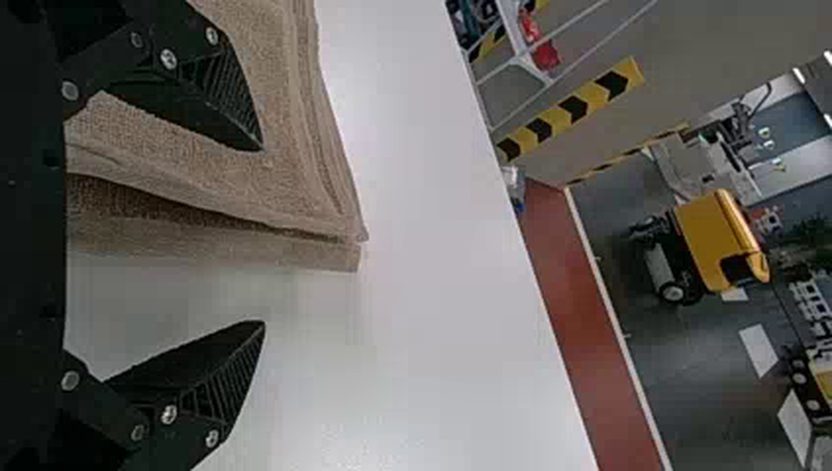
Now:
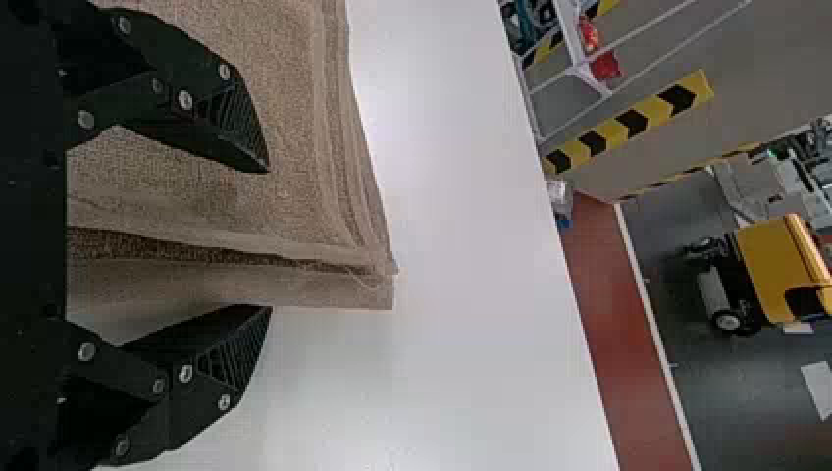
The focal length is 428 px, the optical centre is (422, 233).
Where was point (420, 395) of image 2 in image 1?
[393, 301]
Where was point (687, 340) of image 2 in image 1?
[638, 312]
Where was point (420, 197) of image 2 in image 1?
[381, 143]
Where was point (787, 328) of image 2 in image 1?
[725, 296]
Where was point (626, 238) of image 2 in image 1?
[577, 220]
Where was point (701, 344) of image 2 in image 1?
[651, 315]
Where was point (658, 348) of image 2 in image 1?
[613, 321]
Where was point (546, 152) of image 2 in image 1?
[497, 140]
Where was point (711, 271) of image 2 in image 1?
[656, 248]
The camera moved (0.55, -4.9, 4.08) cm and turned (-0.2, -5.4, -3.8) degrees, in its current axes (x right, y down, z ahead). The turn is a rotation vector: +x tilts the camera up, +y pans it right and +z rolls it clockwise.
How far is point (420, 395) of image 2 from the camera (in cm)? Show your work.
Match in image 1: (393, 301)
Lens distortion: small
Corrected for the turn = (393, 301) rotated by (0.2, 5.4, 3.8) degrees = (429, 299)
Parallax in y = 299 - 395 = -96 px
Pixels from centre = 299 - 233 = 66 px
Depth = (focal length * move down - pixels from centre * move ahead) / parallax = (428 * (-4.9) - 66 * 4.08) / (-96) = (-2097.2 - 269.28) / (-96) = -2366.48 / (-96) = 24.7 cm
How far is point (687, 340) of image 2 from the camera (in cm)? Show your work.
Match in image 1: (638, 312)
Lens distortion: small
Corrected for the turn = (638, 312) rotated by (0.2, 5.4, 3.8) degrees = (685, 331)
Parallax in y = 331 - 340 = -9 px, too small to triangulate
Estimated depth ~ 284.4 cm
